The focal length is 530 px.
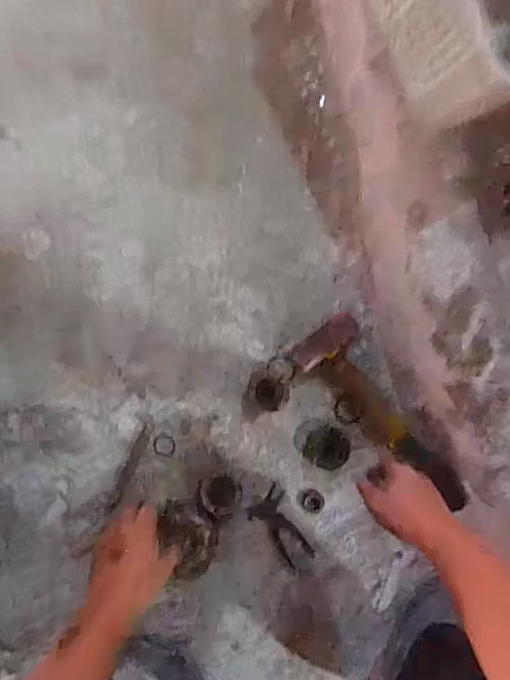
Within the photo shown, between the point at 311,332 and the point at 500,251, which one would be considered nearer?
the point at 500,251

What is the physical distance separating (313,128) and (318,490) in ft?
1.917

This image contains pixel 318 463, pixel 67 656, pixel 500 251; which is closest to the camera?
pixel 67 656

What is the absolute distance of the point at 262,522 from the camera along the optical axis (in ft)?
2.713

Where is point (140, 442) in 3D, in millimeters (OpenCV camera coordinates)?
(-177, 159, 819)

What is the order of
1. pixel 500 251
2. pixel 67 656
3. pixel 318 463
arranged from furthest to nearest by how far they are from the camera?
pixel 318 463
pixel 500 251
pixel 67 656

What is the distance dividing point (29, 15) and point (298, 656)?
1066 mm

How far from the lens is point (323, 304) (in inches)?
33.83

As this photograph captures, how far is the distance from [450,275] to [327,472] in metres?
0.356

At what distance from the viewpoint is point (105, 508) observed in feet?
2.616

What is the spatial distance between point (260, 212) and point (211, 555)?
54.2 cm

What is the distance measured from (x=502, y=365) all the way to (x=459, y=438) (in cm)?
12.3

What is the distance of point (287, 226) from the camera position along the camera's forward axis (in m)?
0.857

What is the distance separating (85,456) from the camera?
806mm

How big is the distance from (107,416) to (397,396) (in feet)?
1.513

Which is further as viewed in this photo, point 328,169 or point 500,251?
point 328,169

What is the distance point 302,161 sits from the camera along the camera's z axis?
874 mm

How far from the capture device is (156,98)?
828 mm

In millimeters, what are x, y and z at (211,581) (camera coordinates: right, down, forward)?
(-67, 368, 807)

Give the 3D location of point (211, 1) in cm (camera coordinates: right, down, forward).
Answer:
(-7.0, -54.1, 84.5)

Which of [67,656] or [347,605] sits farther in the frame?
[347,605]

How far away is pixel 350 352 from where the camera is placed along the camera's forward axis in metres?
0.848

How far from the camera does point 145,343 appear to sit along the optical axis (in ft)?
2.724
